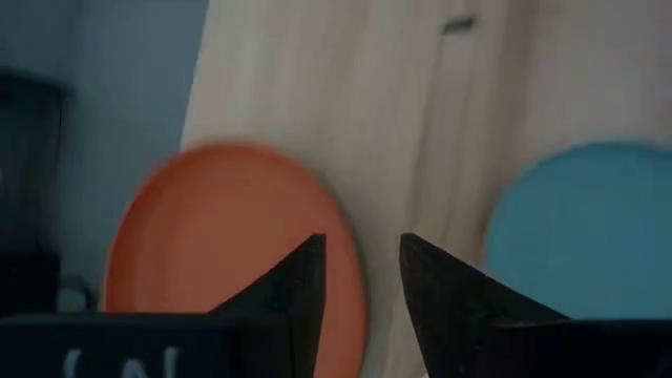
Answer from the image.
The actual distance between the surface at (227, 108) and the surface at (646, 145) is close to 44.2 cm.
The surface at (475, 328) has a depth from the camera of 6.1 cm.
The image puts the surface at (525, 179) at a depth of 30.1 cm.
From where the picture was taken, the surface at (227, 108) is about 45.1 cm away.
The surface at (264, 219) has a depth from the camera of 36.3 cm.
